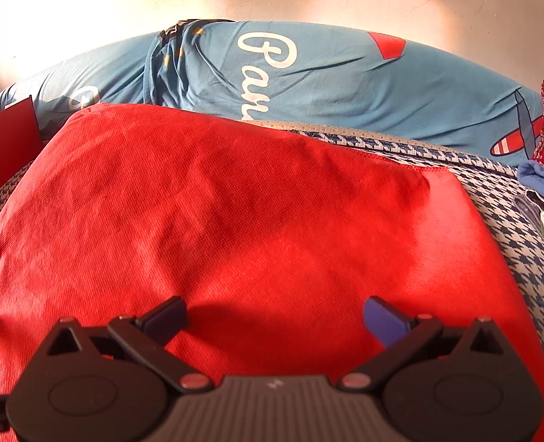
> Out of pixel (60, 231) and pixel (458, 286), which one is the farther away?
pixel (60, 231)
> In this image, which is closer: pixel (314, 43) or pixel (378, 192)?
pixel (378, 192)
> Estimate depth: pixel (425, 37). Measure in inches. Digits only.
13.6
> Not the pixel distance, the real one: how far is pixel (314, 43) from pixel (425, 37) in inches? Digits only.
8.9
